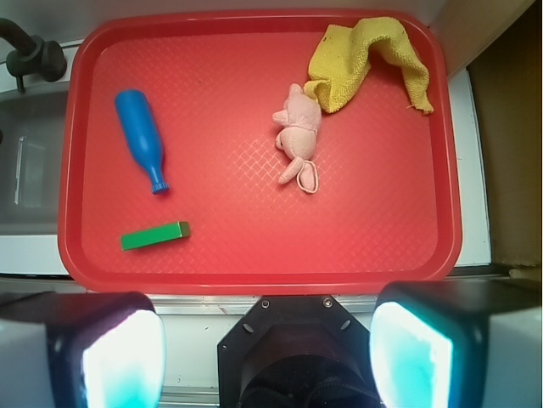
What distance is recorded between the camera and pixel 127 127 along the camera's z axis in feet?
0.946

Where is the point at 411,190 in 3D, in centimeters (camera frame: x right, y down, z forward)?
(16.9, -1.9, 30.3)

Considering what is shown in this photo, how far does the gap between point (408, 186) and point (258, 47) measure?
23.4 centimetres

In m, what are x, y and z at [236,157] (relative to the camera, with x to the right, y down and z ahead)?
(-0.024, -0.055, 0.309)

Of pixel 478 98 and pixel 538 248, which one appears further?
pixel 478 98

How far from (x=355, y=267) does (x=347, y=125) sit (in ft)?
0.510

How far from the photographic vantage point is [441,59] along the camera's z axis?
0.302 metres

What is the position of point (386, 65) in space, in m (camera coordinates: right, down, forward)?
(0.150, -0.165, 0.315)

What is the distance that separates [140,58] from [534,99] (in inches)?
16.39

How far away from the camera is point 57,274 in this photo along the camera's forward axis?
12.34 inches

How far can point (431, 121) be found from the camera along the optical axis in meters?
0.306

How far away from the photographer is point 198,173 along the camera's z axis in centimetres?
30.8

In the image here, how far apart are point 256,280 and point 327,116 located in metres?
0.194

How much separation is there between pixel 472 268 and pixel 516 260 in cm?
4.5

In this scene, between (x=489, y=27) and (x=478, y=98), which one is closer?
(x=489, y=27)

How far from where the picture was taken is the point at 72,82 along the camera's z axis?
12.37 inches

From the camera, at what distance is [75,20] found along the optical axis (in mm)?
318

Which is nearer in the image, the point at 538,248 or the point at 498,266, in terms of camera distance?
the point at 538,248

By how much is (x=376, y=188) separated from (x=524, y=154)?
0.147 m

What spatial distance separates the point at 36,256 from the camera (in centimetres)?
31.6

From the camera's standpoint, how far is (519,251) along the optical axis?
0.859 ft
